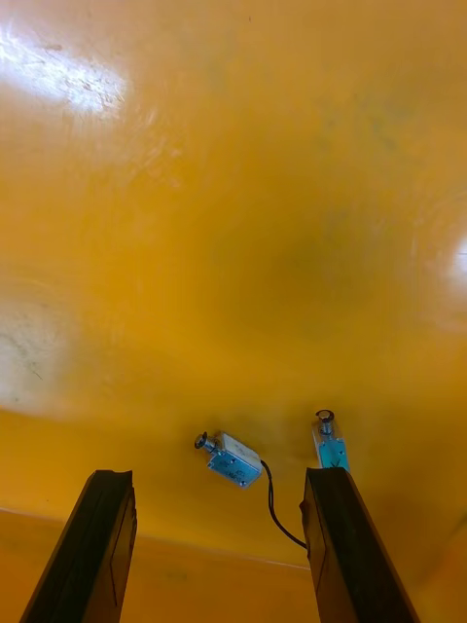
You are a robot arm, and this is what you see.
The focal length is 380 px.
Which lies at a shorter distance from the camera: pixel 192,241 or pixel 30,519?
Answer:
Depth-wise, of pixel 192,241 and pixel 30,519, the nearer is pixel 192,241.
How long would a straight line from pixel 192,241 to pixel 95,215 be, in m?
Answer:
distance from pixel 192,241 to pixel 95,215 is roughly 0.03 metres
Depth reading at pixel 189,62, in m?
Answer:
The camera's distance to pixel 189,62 comes out to 0.10 metres.
How much is the distance from pixel 30,519 to pixel 277,156, in m?
Answer:
A straight line from pixel 30,519 to pixel 277,156 would be 0.17 metres long.
